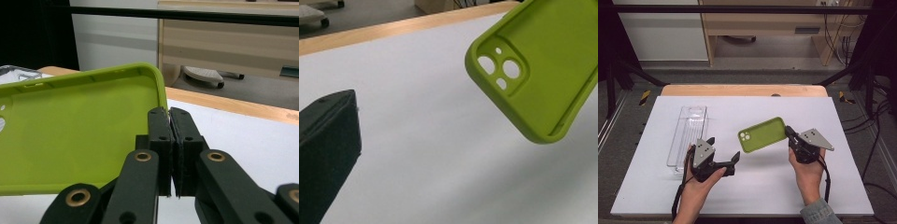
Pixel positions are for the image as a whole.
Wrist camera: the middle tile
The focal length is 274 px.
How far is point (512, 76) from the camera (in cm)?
37.6
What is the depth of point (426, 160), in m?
0.259
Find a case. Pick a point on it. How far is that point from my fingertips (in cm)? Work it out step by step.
Where the fingertips would meet: at (482, 100), depth ≈ 11.4 cm
Case: at (544, 51), depth ≈ 18.6 cm
Ahead = object depth - fingertip depth = 18.6 - 11.4 = 7.2 cm
Right of the fingertips ≈ 4.9 cm
Down from the fingertips ≈ -2.9 cm
Distance = √(ahead² + right² + down²) = √(7.2² + 4.9² + (-2.9)²) = 9.2 cm
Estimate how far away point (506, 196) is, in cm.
23.4
